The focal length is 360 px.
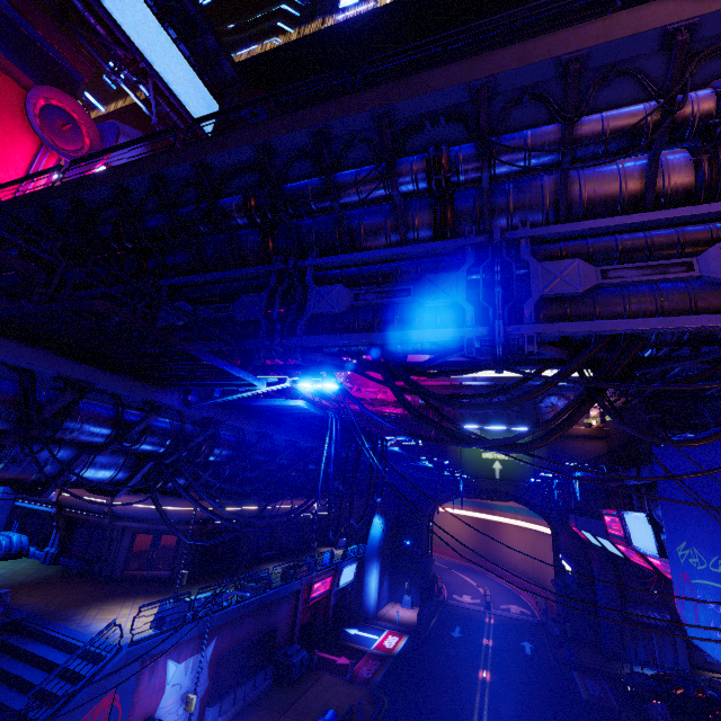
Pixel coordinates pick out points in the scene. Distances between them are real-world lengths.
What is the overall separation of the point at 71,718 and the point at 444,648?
2519 centimetres

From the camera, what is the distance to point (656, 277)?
642 centimetres

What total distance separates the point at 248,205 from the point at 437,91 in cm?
534

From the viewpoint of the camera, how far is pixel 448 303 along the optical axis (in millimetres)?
7621

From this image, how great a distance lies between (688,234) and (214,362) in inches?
342

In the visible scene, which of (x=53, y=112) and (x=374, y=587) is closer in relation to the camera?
(x=53, y=112)

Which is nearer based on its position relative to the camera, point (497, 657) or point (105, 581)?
point (105, 581)

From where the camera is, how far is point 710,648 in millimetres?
10453

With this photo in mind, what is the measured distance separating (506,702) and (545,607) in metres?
20.4

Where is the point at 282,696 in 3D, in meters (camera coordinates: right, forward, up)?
(-4.16, 19.14, -17.85)

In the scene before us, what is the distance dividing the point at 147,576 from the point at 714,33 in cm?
3064

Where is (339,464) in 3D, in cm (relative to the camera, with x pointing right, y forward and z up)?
(-48, 834, -241)

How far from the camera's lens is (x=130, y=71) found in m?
27.7

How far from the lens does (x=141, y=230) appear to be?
36.2 feet

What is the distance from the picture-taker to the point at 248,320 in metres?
10.0

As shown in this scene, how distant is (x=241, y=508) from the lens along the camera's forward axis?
86.4 feet

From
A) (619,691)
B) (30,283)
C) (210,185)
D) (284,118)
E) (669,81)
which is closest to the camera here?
(30,283)

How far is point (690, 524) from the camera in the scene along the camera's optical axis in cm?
1141

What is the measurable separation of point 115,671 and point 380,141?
13.2 m

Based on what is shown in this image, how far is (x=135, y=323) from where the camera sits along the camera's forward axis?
12.5ft

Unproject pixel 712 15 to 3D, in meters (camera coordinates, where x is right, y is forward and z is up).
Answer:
(5.50, 5.63, 5.39)

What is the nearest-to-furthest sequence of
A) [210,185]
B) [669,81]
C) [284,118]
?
[669,81]
[284,118]
[210,185]

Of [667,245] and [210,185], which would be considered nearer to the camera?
[667,245]
